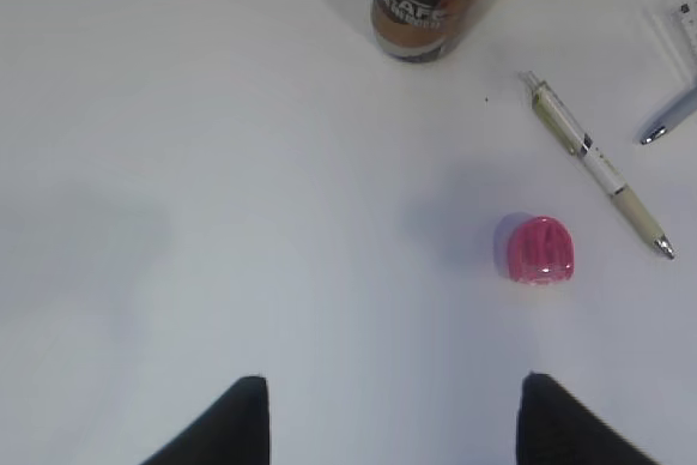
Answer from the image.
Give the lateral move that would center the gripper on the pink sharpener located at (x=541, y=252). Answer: right 9.1 centimetres
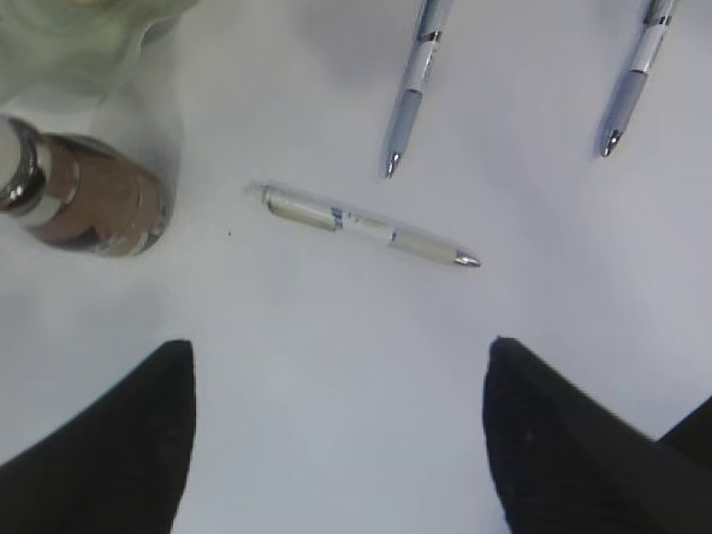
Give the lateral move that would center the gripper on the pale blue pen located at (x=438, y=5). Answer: right 6.5 centimetres
